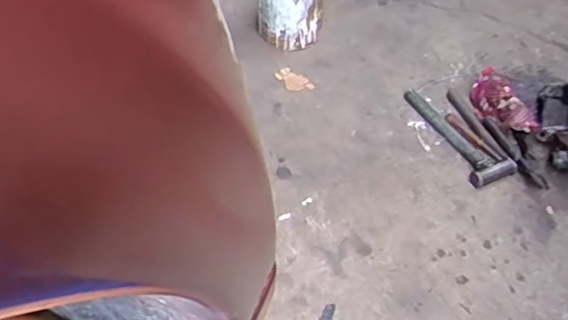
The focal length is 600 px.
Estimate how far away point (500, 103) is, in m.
1.248
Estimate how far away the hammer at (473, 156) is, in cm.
127.7
